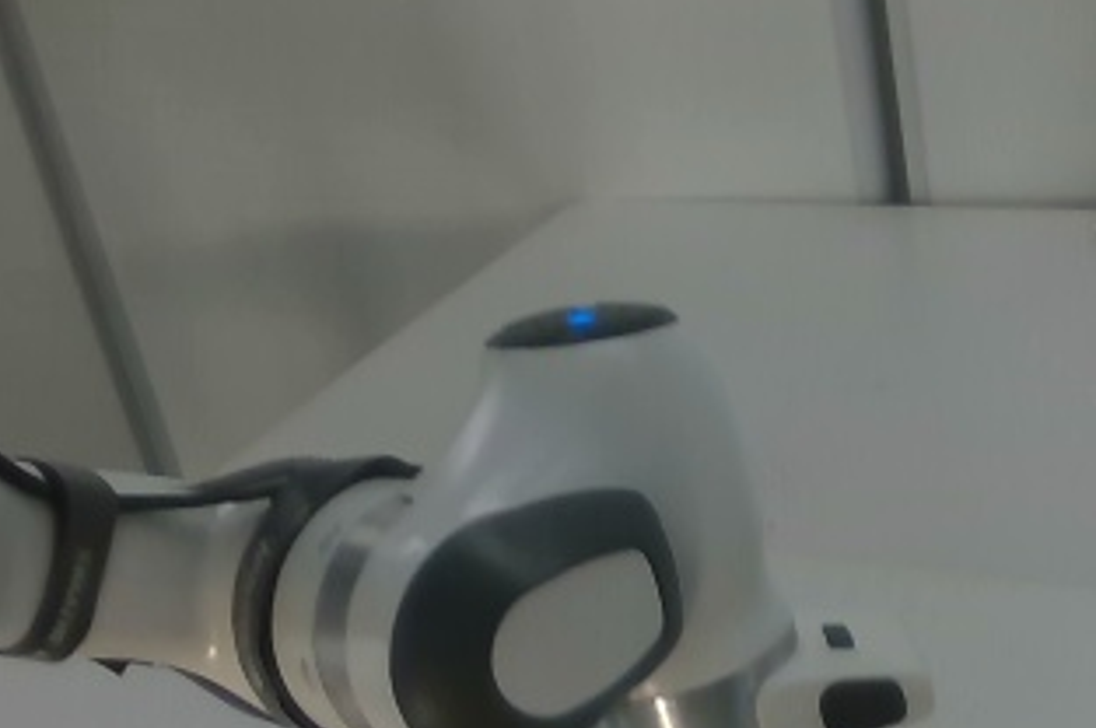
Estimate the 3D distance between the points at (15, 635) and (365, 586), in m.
0.116
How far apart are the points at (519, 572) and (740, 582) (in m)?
0.109
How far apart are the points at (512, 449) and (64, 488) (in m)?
0.148
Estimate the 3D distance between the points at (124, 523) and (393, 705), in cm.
11.7
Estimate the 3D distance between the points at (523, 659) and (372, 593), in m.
0.053
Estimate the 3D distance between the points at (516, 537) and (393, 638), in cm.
5.2
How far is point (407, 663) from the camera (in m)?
0.678
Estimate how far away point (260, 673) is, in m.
0.744
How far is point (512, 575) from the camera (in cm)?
68.0
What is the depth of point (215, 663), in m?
0.754
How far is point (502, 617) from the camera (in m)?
0.677
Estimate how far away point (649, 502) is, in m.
0.728
